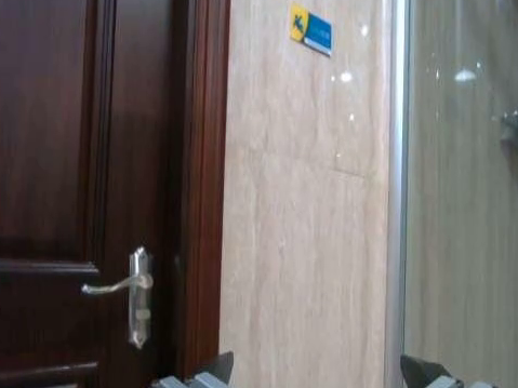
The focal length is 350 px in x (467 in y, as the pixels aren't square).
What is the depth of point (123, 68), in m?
0.663
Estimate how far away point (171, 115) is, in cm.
70.4
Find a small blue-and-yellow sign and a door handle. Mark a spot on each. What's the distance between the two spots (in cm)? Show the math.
Small blue-and-yellow sign: at (310, 31), depth ≈ 81.5 cm
Door handle: at (140, 281), depth ≈ 66.4 cm
Gap across the image ≈ 53.6 cm
Depth gap = 81.5 − 66.4 = 15.1 cm
Total distance = √(gap across the image² + depth gap²) = √(53.6² + 15.1²) = 55.7 cm
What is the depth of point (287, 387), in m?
0.764
